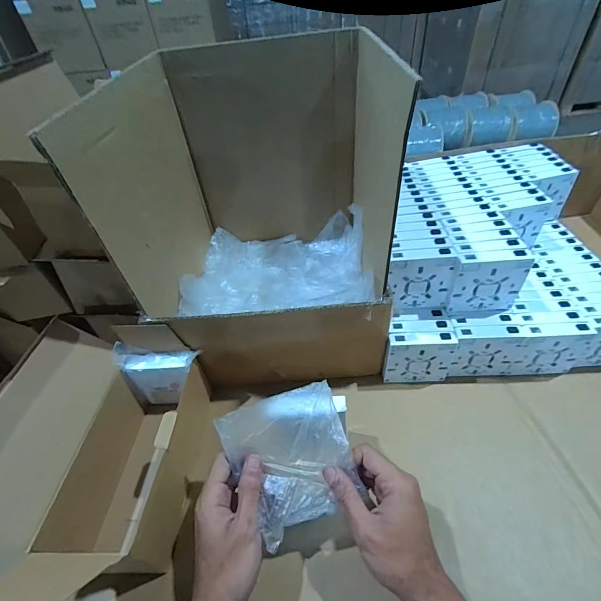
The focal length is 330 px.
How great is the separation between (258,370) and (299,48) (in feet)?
1.489

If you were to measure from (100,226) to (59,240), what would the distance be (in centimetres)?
15.1

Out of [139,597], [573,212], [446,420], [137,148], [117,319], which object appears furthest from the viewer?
[573,212]

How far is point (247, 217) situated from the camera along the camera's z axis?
620 millimetres

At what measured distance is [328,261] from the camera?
0.600 meters

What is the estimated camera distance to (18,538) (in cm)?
28.5

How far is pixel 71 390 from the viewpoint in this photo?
368 mm

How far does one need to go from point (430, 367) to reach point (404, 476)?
19.4 centimetres

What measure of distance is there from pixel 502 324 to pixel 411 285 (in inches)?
5.12

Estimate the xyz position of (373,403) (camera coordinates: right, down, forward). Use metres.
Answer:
(0.102, 0.143, 0.464)

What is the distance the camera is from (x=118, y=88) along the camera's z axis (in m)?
0.362

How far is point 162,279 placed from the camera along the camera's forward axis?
0.447 meters

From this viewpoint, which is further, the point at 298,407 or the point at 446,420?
the point at 446,420

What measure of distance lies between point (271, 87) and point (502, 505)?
61.9cm

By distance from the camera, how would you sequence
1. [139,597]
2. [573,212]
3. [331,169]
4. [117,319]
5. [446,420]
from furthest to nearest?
[573,212] → [331,169] → [117,319] → [446,420] → [139,597]

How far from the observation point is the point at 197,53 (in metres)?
0.449

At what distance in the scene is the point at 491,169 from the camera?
1.865 feet

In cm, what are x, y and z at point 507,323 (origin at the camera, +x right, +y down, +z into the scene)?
(27.3, 3.1, 44.0)

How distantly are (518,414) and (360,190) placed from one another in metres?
0.422

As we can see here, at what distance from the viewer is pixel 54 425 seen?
13.46 inches

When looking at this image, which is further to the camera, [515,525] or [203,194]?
[203,194]

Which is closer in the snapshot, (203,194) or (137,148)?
(137,148)

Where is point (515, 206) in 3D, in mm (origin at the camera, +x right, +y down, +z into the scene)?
(314, -138, 486)
